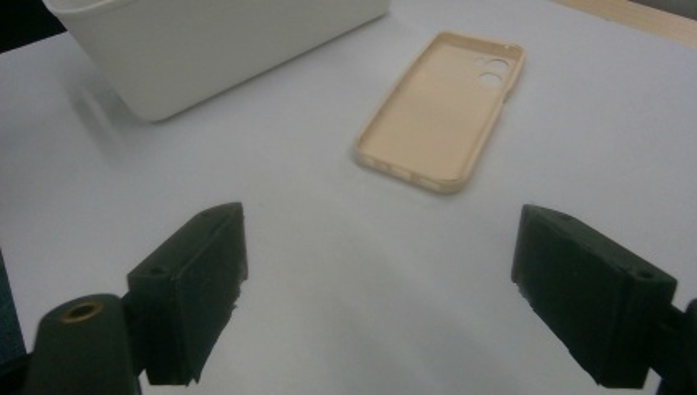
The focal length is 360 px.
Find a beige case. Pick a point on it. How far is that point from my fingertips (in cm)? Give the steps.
Where the fingertips would meet: pixel (375, 224), depth ≈ 11.2 cm
Beige case: pixel (444, 106), depth ≈ 27.2 cm
Forward = object depth − fingertip depth = 27.2 − 11.2 = 16.0 cm
Right of the fingertips ≈ 6.6 cm
Down from the fingertips ≈ -7.9 cm
Distance = √(forward² + right² + down²) = √(16.0² + 6.6² + (-7.9)²) = 19.0 cm
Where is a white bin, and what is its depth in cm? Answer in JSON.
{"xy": [212, 50], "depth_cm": 26.8}
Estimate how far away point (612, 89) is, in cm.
27.1
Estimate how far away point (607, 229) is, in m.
0.202
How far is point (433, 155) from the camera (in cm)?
24.5
